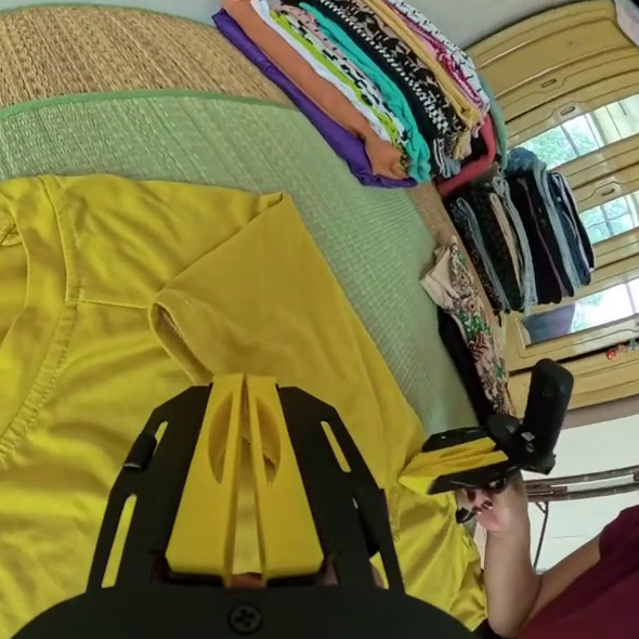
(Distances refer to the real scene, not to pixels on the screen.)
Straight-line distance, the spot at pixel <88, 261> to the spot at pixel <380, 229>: 52.5 cm.
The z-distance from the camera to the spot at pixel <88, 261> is 18.3 cm.
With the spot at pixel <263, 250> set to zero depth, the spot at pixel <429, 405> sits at 18.3 cm.
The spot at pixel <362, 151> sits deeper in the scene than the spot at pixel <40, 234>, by 43.0 cm.
